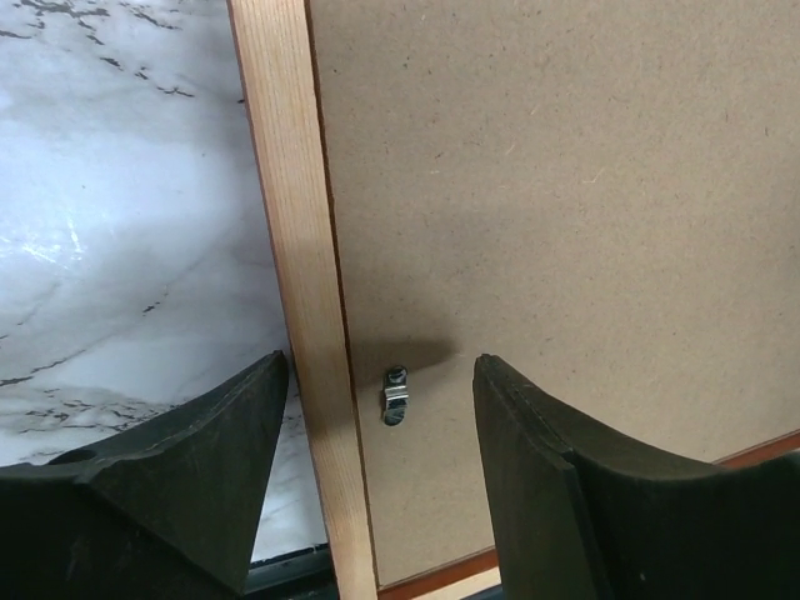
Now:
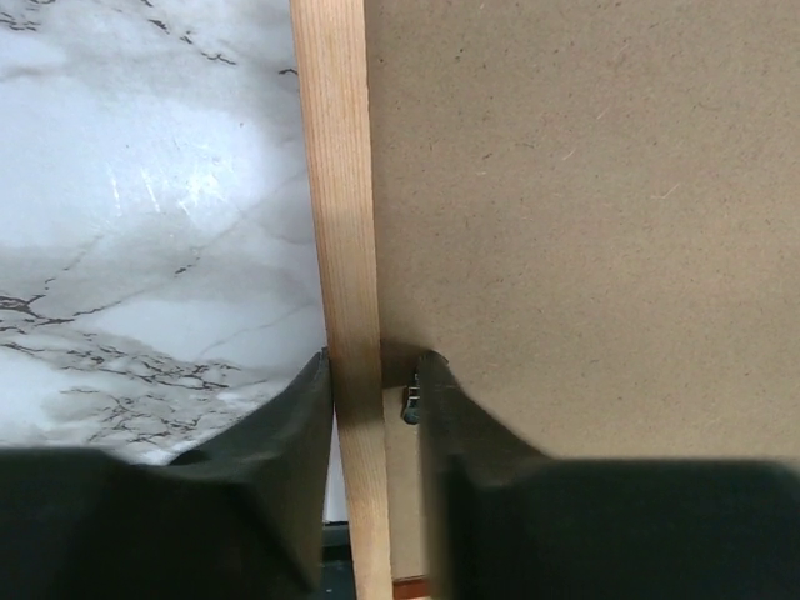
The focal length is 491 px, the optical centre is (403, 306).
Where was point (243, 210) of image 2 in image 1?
[210, 240]
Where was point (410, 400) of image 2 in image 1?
[389, 401]
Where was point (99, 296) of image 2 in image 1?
[60, 348]
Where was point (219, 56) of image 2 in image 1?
[176, 90]
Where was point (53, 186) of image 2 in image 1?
[1, 237]
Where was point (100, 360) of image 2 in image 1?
[64, 417]
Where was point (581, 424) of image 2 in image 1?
hidden
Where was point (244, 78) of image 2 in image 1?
[204, 109]
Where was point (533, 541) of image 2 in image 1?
on the gripper
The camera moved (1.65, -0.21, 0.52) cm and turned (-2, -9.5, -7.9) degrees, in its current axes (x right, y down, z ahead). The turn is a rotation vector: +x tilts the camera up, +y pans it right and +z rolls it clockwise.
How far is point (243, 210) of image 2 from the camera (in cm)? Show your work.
In image 1: (210, 240)
Lens distortion: small
Without the rotation = (210, 240) rotated by (2, 9.5, 7.9) degrees = (309, 207)
Shift in x = 309 − 243 = 66 px
Pixels from centre = 309 − 403 = -94 px
Depth = (focal length × move right − pixels from centre × move ahead) ÷ shift = (491 × 1.65 − (-94) × 0.52) ÷ 66 = (810.15 − (-48.88)) ÷ 66 = 859.03 ÷ 66 = 13.0 cm
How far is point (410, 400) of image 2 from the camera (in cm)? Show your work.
In image 1: (389, 401)
Lens distortion: small
Without the rotation = (389, 401) rotated by (2, 9.5, 7.9) degrees = (459, 387)
Shift in x = 459 − 410 = 49 px
Pixels from centre = 459 − 403 = 56 px
Depth = (focal length × move right − pixels from centre × move ahead) ÷ shift = (491 × 1.65 − 56 × 0.52) ÷ 49 = (810.15 − 29.12) ÷ 49 = 781.03 ÷ 49 = 15.9 cm
